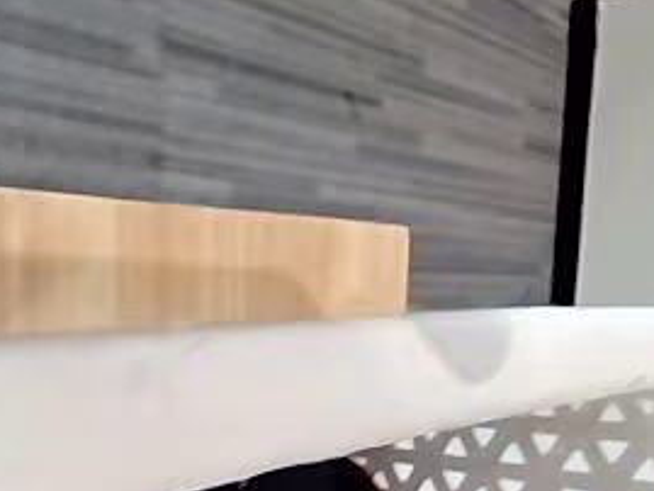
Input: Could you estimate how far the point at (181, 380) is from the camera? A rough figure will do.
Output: Approximately 9 cm.
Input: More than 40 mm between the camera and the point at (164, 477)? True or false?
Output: True.
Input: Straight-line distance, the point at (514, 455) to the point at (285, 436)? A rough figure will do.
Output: Approximately 15 cm.
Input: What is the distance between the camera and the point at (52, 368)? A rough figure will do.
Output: Approximately 8 cm.
